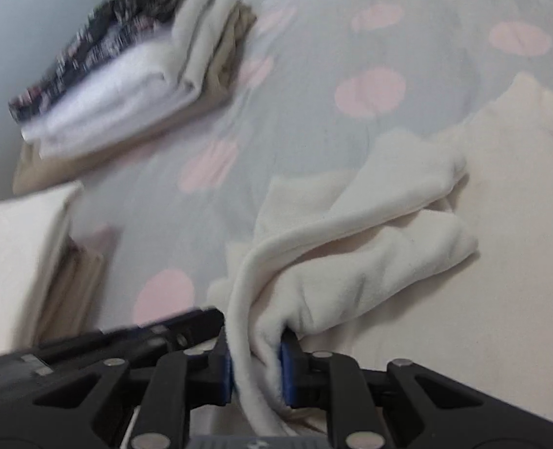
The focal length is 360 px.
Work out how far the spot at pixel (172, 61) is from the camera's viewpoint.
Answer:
0.362 m
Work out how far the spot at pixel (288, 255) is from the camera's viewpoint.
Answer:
0.164 m
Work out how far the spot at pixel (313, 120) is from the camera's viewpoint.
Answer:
0.351 m
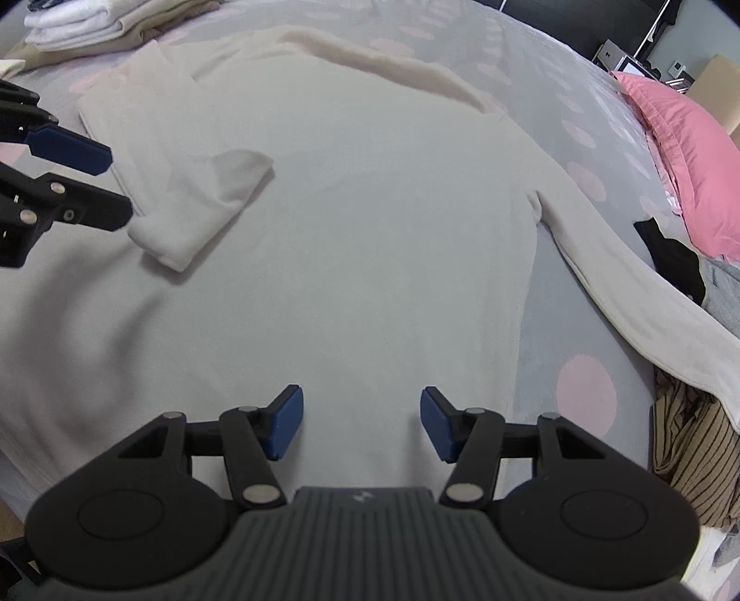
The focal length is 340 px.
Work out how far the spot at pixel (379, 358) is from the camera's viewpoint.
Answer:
0.209 m
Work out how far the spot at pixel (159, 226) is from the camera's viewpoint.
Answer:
0.198 m
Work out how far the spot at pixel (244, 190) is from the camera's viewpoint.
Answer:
0.234 m
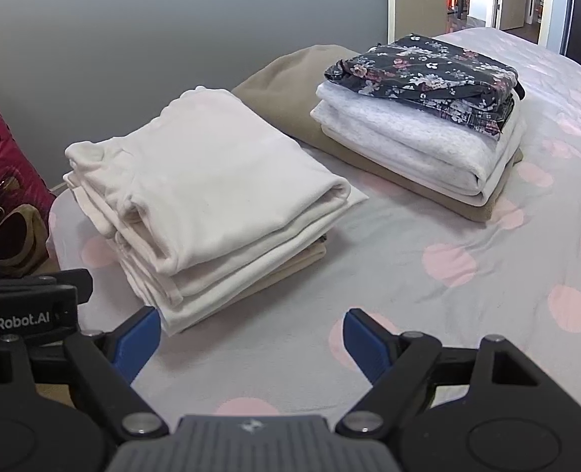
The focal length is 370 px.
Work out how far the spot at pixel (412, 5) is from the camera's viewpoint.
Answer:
1.928 m
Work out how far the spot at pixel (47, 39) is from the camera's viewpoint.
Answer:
0.966 m
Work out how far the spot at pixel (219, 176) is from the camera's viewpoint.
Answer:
0.387 m
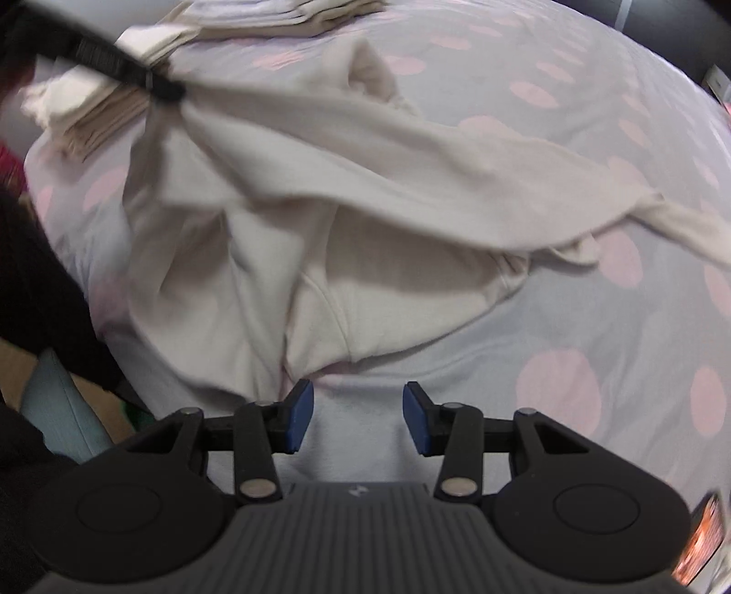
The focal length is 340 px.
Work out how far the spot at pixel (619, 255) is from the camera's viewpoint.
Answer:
0.253 m
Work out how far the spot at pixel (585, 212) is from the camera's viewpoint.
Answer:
0.257 m
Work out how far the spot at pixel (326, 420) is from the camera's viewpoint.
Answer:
0.205 m
